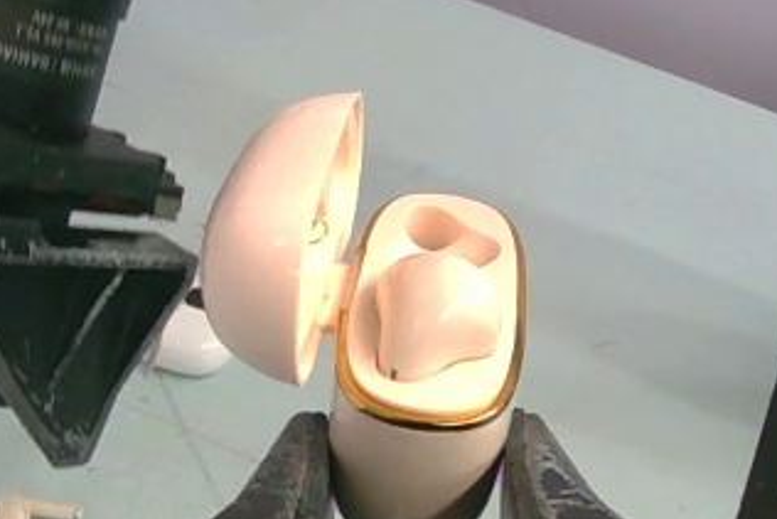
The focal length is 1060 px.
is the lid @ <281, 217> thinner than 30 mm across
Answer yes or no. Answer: yes
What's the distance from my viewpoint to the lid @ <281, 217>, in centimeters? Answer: 11.8
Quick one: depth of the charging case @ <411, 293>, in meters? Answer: 0.123
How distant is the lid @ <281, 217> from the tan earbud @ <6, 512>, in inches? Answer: 11.5
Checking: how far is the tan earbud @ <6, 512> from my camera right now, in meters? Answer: 0.364
